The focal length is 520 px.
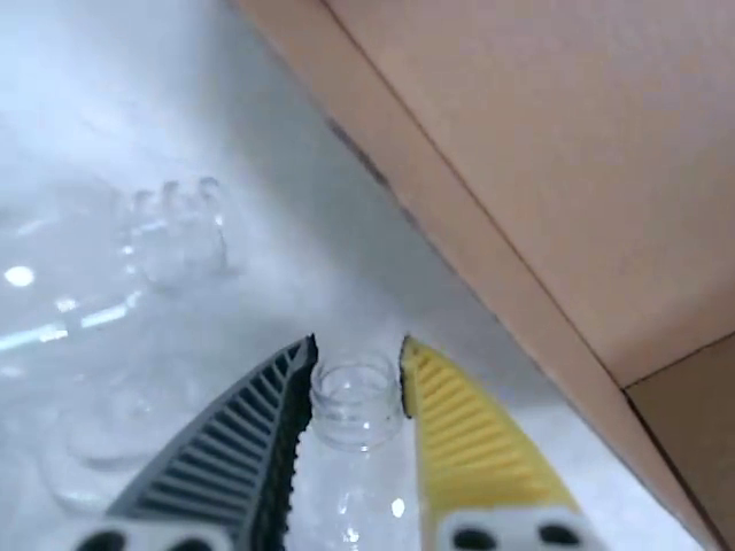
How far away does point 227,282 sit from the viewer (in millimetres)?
125

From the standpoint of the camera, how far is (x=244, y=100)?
10.6 centimetres

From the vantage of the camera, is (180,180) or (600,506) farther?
(600,506)

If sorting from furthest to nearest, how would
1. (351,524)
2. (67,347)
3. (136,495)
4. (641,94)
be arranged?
(351,524) > (67,347) > (641,94) > (136,495)

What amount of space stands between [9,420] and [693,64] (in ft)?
0.604

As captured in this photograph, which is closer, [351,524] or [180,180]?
[180,180]

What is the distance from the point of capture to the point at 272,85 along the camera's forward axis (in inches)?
4.13

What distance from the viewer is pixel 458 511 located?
3.20 inches

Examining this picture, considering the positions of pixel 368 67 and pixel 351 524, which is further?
pixel 351 524

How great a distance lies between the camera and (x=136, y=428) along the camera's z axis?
5.64 inches

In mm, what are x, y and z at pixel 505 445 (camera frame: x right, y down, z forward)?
(25, 31, 95)

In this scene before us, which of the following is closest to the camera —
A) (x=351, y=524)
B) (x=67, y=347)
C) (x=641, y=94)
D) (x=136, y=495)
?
(x=136, y=495)

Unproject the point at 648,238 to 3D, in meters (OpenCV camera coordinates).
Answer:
(0.066, -0.009, 0.123)

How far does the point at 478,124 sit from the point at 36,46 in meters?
0.087

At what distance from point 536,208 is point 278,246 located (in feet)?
0.197

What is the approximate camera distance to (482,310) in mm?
134

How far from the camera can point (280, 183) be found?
0.376 ft

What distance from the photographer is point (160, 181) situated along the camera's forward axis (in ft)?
0.369

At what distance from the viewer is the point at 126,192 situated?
0.113 meters

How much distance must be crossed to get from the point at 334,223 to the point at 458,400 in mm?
48

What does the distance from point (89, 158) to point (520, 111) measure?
90 mm

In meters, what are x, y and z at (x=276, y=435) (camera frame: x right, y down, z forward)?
(-0.018, 0.030, 0.099)

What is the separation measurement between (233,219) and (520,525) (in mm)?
84
